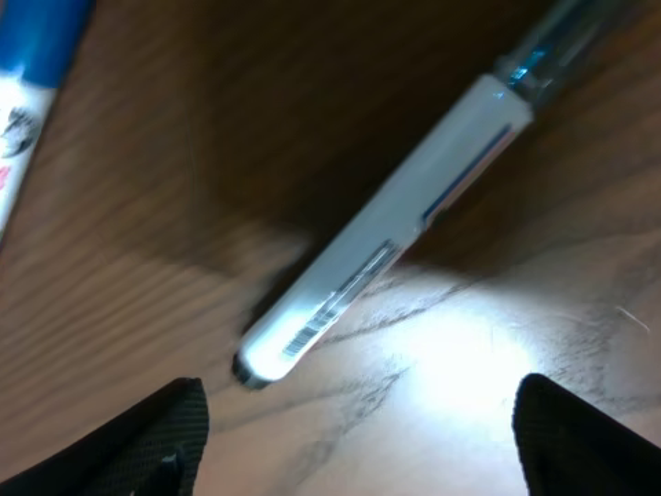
<question>lateral/vertical alignment correction for the blue-capped white marker at x=40, y=25
[inches]</question>
<answer>Left 2.9 inches, then up 3.0 inches</answer>
<question>What's the forward offset of the blue-capped white marker at x=40, y=25 from the fingertips along the tool axis? [inches]</question>
<answer>1.7 inches</answer>
